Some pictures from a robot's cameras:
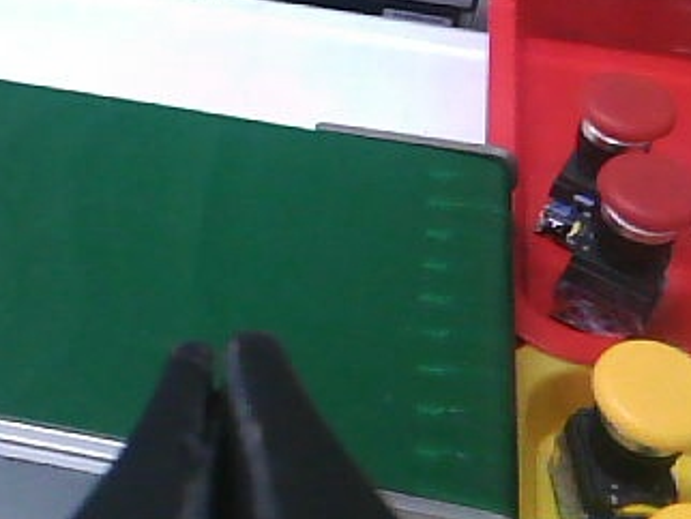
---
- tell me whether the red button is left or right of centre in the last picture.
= right
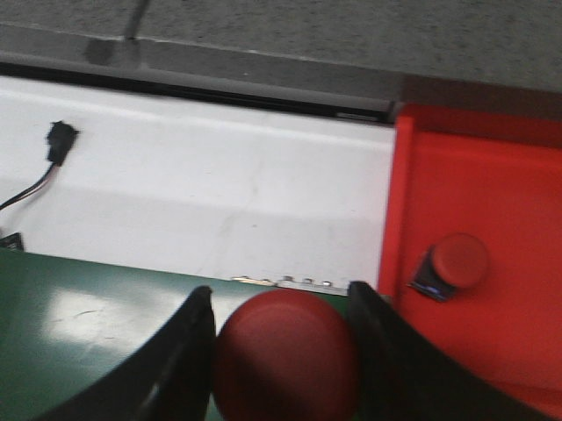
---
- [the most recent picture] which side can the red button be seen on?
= right
